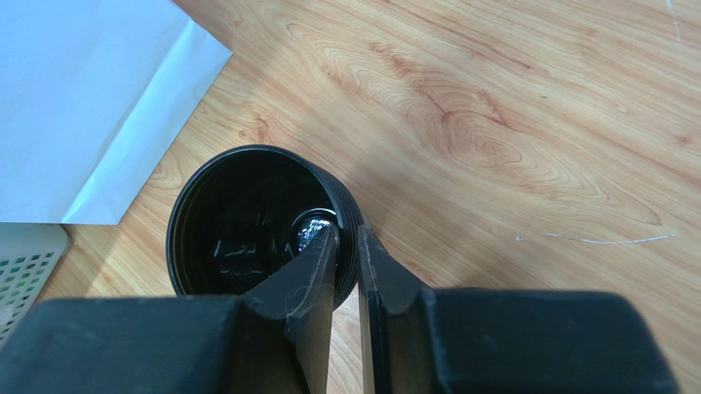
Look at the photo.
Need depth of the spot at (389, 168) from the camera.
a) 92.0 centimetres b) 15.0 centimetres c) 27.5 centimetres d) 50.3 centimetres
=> c)
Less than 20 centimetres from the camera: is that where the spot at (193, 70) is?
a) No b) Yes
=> a)
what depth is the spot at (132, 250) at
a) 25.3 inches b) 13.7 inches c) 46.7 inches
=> b)
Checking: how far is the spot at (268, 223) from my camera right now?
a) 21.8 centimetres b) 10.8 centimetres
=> a)
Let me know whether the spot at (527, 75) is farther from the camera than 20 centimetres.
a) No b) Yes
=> b)
